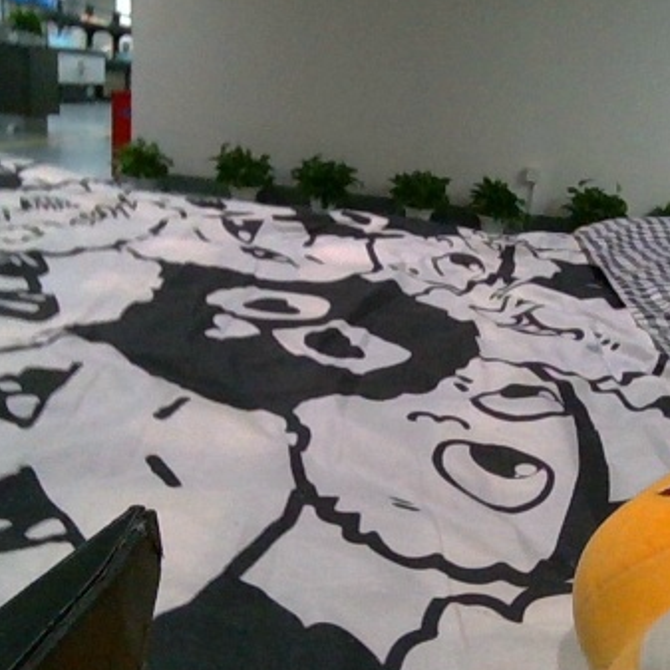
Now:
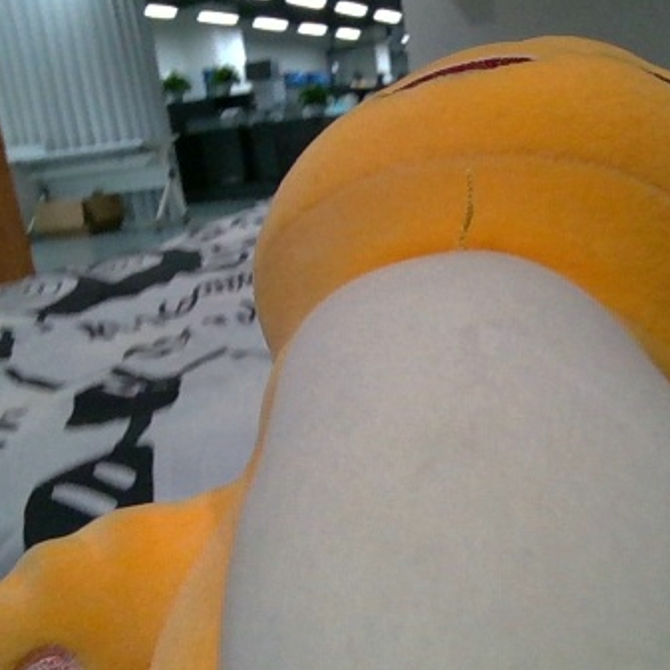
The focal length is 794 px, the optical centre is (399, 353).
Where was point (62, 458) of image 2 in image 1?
out of view
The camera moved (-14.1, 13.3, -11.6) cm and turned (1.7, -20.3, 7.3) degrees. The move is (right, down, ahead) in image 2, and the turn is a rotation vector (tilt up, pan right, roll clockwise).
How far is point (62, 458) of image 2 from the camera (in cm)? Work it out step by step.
Same point in image 1: out of view, so can't triangulate
Depth: about 41.9 cm
